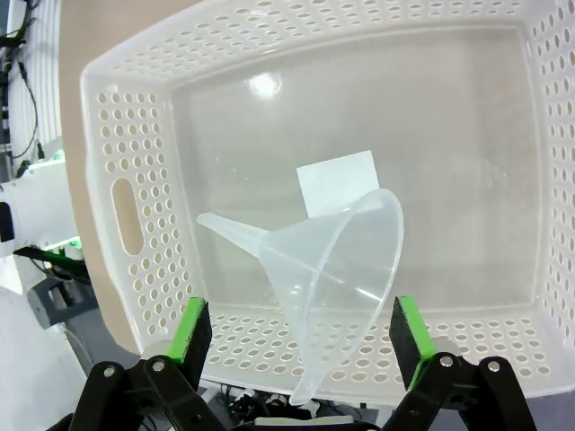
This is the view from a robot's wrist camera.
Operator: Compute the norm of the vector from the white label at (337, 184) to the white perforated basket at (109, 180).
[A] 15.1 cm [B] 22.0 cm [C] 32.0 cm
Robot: A
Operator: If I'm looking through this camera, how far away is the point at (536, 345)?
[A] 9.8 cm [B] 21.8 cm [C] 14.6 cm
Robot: C
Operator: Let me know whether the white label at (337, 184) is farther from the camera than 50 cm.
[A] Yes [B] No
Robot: B
